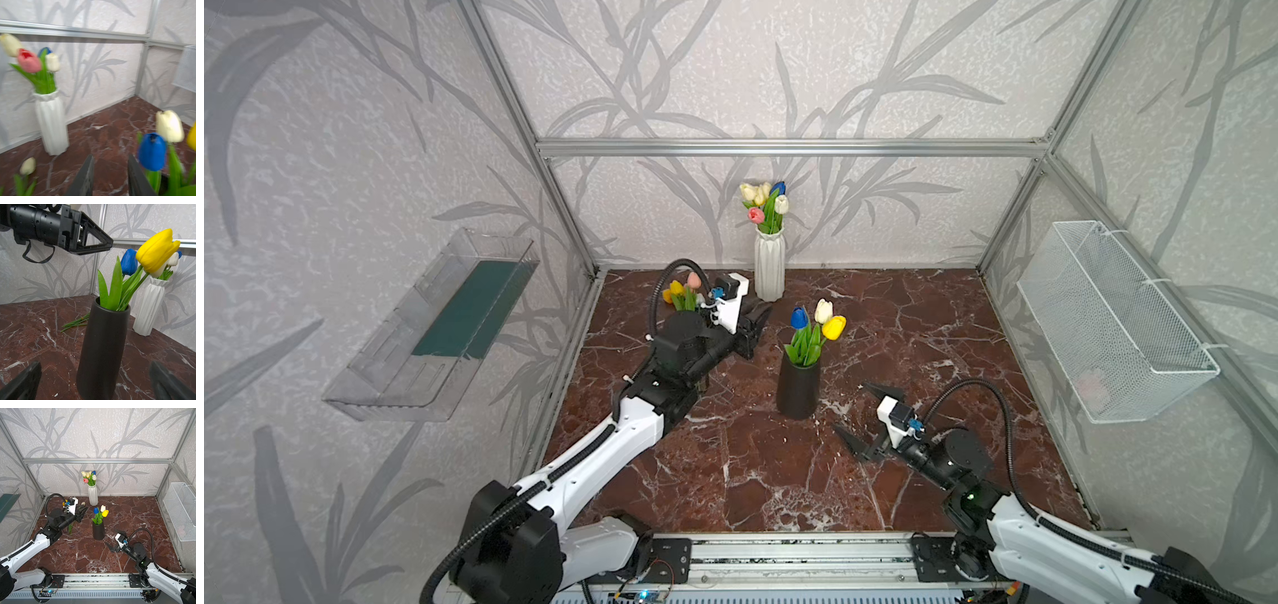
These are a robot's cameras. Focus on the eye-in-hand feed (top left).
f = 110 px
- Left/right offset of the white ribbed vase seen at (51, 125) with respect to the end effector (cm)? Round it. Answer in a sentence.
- The lateral offset of the white ribbed vase seen at (51, 125) from the gripper fingertips is 18 cm left.
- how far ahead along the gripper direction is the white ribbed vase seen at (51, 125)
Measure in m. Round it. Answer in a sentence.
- The white ribbed vase seen at (51, 125) lies ahead of the gripper tips, along the gripper axis, by 0.21 m.
